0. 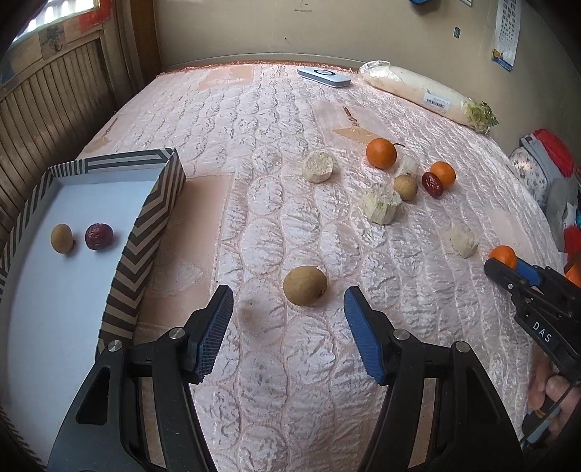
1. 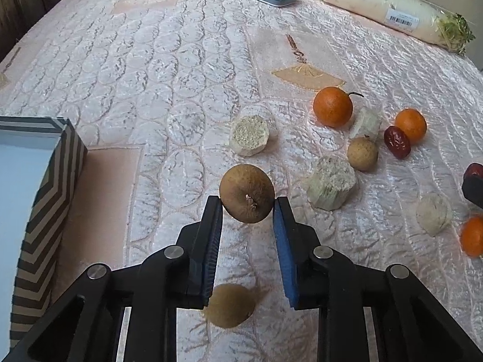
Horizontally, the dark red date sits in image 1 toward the right.
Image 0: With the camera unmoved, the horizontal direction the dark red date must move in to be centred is right.
